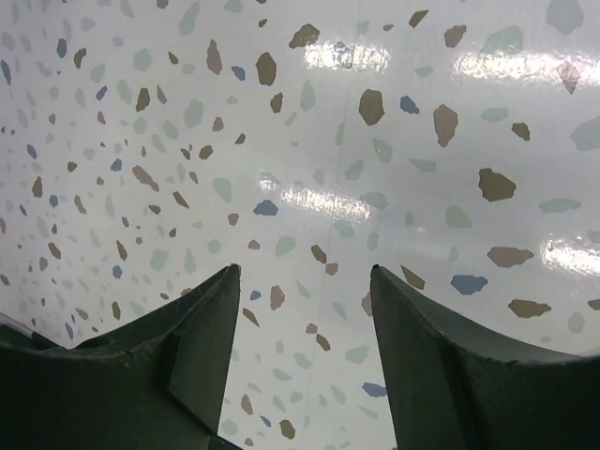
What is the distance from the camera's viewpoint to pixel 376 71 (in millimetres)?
198

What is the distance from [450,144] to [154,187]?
22.4cm

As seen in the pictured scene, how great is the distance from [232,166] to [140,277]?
6.05 inches

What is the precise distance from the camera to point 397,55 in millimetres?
191

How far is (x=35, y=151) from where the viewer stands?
0.35m

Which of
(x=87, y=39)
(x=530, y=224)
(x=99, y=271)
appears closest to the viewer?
(x=530, y=224)

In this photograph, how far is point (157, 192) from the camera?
0.969ft

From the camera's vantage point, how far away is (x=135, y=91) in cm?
27.7

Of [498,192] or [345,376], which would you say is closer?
[498,192]

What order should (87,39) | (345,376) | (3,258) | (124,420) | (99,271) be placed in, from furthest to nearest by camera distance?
(3,258), (99,271), (87,39), (345,376), (124,420)

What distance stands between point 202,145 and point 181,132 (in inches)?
0.83

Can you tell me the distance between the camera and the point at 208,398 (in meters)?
0.10

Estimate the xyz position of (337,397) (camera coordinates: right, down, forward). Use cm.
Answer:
(2.2, 12.3, 27.1)

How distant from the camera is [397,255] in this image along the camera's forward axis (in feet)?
0.73

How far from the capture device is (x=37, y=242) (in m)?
0.40

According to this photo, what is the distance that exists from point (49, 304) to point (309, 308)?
0.34m

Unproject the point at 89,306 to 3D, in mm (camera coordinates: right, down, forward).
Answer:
(-230, 79, 386)

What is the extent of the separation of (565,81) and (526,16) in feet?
0.11

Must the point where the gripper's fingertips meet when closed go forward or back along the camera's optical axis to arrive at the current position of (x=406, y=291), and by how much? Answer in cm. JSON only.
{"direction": "back", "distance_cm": 3.7}

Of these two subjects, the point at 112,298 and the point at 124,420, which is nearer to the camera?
the point at 124,420

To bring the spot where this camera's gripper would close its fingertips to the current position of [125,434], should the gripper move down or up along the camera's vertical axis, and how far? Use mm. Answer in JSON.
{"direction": "down", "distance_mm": 17}

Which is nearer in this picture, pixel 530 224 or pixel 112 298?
pixel 530 224

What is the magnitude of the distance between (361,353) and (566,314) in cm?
12.3

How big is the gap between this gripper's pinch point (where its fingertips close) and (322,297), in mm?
108

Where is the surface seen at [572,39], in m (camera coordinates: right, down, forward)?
(0.116, -0.083, 0.159)

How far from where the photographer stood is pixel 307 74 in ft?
0.71

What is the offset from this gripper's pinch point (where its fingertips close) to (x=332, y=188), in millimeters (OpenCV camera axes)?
(17, -44, 79)
